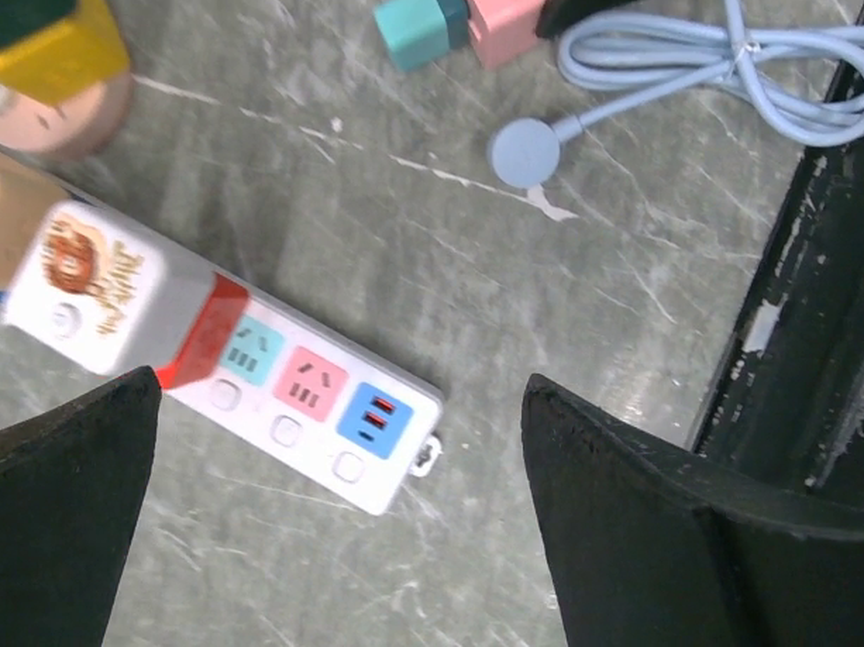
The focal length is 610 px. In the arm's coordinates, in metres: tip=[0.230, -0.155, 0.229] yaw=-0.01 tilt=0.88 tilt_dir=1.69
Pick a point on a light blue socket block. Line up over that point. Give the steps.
Light blue socket block: at (409, 19)
Going straight down, the gripper lands at: (412, 334)
Offset right in the picture: about 0.000 m
Offset up in the picture: about 0.165 m
Picture right, in the arm's axes = (cos(yaw), sin(yaw)) = (cos(-0.01), sin(-0.01)) = (1.000, -0.010)
Picture up, in the arm's axes = (-sin(yaw), cos(yaw)) = (0.010, 1.000)
Move = offset right * picture right + offset up * picture up = 0.000 * (1.000, -0.010) + 0.165 * (0.010, 1.000) = (0.002, 0.165) m
Goal = tip + move = (0.230, -0.155) + (0.002, 0.165) = (0.232, 0.010) m
Distance to move = sqrt(0.002^2 + 0.165^2) = 0.165 m
Already lined up (within 0.02 m)? 0.165 >= 0.02, so no
